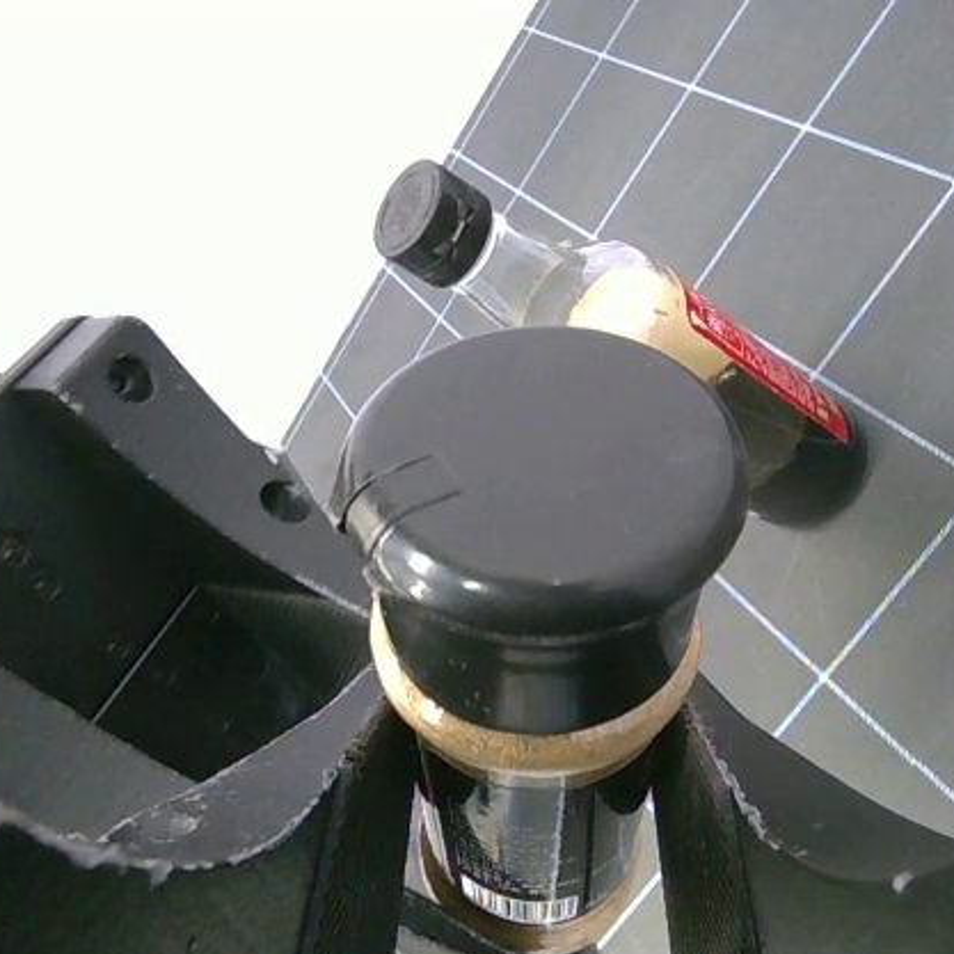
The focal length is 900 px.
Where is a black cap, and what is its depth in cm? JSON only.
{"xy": [543, 493], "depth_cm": 8.5}
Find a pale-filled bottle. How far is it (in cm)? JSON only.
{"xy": [442, 229], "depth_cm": 25.0}
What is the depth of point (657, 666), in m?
0.093
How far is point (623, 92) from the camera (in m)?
0.596
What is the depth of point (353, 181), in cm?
75.3
